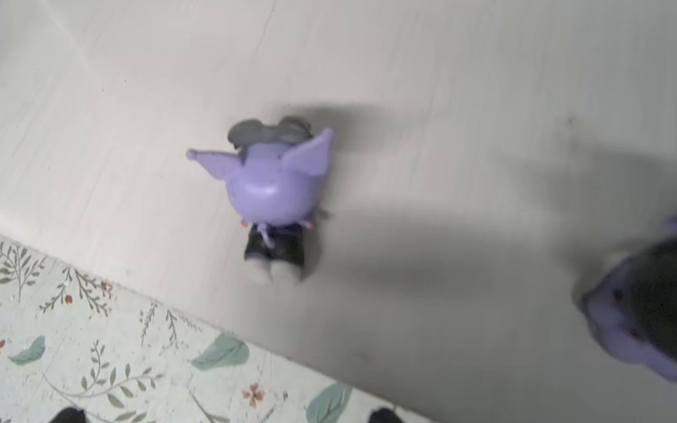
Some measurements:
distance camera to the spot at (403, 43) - 8.0 in
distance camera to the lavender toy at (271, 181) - 5.6 in
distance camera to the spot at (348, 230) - 6.8 in
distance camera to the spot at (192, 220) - 7.0 in
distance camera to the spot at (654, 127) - 7.0 in
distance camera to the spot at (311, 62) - 8.0 in
